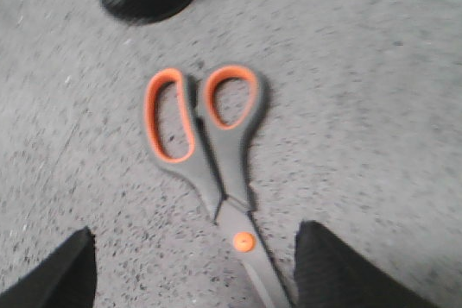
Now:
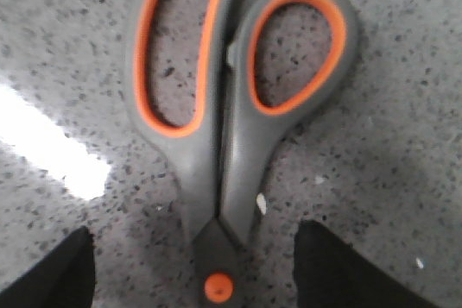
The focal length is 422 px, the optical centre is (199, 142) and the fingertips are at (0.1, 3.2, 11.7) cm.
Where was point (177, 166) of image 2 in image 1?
[190, 177]
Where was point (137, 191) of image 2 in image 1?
[174, 208]
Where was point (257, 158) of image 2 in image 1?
[234, 151]
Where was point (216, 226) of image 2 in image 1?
[226, 204]
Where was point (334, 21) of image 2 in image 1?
[249, 76]
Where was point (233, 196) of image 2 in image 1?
[230, 180]
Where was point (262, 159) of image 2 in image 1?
[237, 153]
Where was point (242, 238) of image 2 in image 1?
[246, 204]
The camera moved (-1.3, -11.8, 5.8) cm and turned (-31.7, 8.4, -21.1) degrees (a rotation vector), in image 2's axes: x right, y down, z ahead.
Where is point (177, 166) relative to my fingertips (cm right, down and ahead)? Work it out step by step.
In image 1: (190, 177)
Lens distortion: small
Corrected for the turn = (190, 177) rotated by (31.7, -8.4, 21.1) degrees = (156, -88)
Disparity in y = -88 - 166 = -254 px
Pixels from centre = -88 - 142 = -230 px
Depth = (focal length · move down - pixels from centre · move ahead) / disparity = (422 · (-11.8) - (-230) · 5.8) / (-254) = (-4979.6 - (-1334)) / (-254) = -3645.6 / (-254) = 14.4 cm
Right of the camera = (x - centre x) · depth / focal length = (177 - 199) · 14.4 / 422 = -0.8 cm
Down from the camera = (y - centre y) · depth / focal length = (166 - 142) · 14.4 / 422 = 0.8 cm
Offset = (right, down, depth) - fingertips = (-0.8, 0.8, 14.4) - (0.1, 3.2, 11.7) = (-0.9, -2.4, 2.7) cm
Would closing now pinch that exact spot? no
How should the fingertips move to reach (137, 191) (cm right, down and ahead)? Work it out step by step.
In image 1: (174, 208)
Lens distortion: small
Corrected for the turn = (174, 208) rotated by (31.7, -8.4, 21.1) degrees = (128, -60)
Disparity in y = -60 - 191 = -251 px
Pixels from centre = -60 - 142 = -202 px
Depth = (focal length · move down - pixels from centre · move ahead) / disparity = (422 · (-11.8) - (-202) · 5.8) / (-251) = (-4979.6 - (-1171.6)) / (-251) = -3808 / (-251) = 15.2 cm
Right of the camera = (x - centre x) · depth / focal length = (137 - 199) · 15.2 / 422 = -2.2 cm
Down from the camera = (y - centre y) · depth / focal length = (191 - 142) · 15.2 / 422 = 1.8 cm
Offset = (right, down, depth) - fingertips = (-2.2, 1.8, 15.2) - (0.1, 3.2, 11.7) = (-2.3, -1.4, 3.5) cm
Would closing now pinch that exact spot? no
